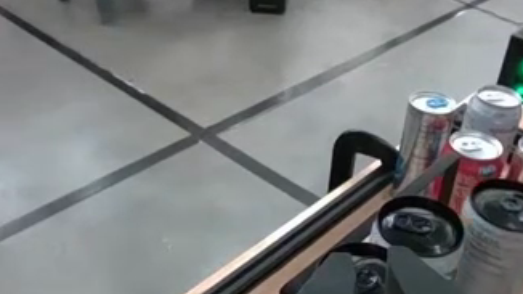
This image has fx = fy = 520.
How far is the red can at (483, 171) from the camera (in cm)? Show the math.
Real size ≈ 4.6 cm
Edge pixels: (458, 171), (502, 171)
Size in the image = 502 - 458 = 44 px
Distance from the camera = focal length × real size / size in the image = 520 × 4.6 / 44 = 54.4 cm
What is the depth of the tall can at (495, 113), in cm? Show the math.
Real size ≈ 6.7 cm
Edge pixels: (468, 100), (518, 125)
Size in the image = √((518 - 468)² + (125 - 100)²) = 56 px
Distance from the camera = focal length × real size / size in the image = 520 × 6.7 / 56 = 62.2 cm
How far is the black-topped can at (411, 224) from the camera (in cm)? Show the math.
Real size ≈ 5.1 cm
Edge pixels: (381, 210), (459, 248)
Size in the image = √((459 - 381)² + (248 - 210)²) = 87 px
Distance from the camera = focal length × real size / size in the image = 520 × 5.1 / 87 = 30.5 cm
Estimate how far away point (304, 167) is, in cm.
218.3
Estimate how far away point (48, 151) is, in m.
2.15
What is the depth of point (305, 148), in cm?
230.1
